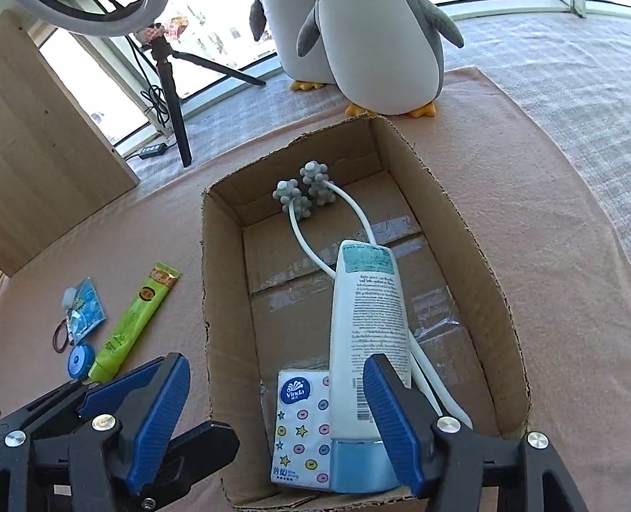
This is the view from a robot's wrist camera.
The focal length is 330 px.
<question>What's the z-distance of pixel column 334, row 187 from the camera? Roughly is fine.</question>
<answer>26 cm</answer>
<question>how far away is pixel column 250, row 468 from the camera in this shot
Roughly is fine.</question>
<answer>17 cm</answer>
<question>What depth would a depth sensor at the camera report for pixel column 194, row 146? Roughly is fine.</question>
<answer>47 cm</answer>
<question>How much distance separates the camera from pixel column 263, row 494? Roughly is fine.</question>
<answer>17 cm</answer>
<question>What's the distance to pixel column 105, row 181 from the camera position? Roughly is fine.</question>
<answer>46 cm</answer>
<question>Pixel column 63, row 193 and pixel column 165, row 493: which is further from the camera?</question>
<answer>pixel column 63, row 193</answer>
